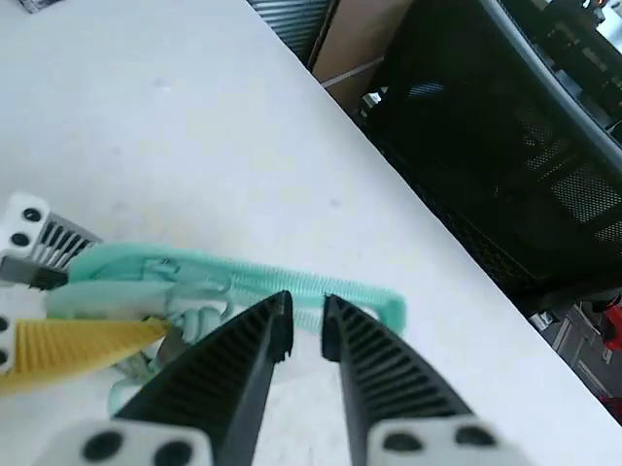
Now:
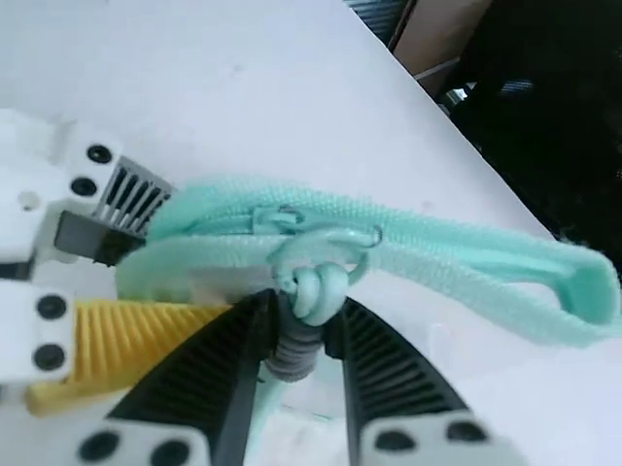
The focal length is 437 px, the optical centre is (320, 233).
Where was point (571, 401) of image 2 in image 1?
[451, 345]
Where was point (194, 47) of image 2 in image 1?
[96, 43]
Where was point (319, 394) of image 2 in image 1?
hidden
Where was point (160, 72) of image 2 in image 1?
[63, 70]
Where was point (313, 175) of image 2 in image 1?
[220, 164]
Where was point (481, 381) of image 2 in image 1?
hidden
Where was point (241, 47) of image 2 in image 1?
[144, 42]
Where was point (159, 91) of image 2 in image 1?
[63, 90]
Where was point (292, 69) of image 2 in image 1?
[196, 63]
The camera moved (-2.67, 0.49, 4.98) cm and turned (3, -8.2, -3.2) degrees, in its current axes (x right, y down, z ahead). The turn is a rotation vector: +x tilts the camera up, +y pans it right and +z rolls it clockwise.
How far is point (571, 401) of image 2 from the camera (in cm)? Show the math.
Same point in image 1: (451, 345)
Lens distortion: small
With the camera's turn undone = (451, 345) rotated by (-3, 8.2, 3.2) degrees = (518, 386)
Parallax in x = 518 − 571 = -53 px
Pixels from centre = 518 − 320 = 198 px
Depth = (focal length × move right − pixels from centre × move ahead) ÷ parallax = (437 × (-2.67) − 198 × 4.98) ÷ (-53) = (-1166.79 − 986.04) ÷ (-53) = -2152.83 ÷ (-53) = 40.6 cm
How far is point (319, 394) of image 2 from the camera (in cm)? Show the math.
Same point in image 1: hidden, so can't triangulate
Depth ≈ 31.4 cm
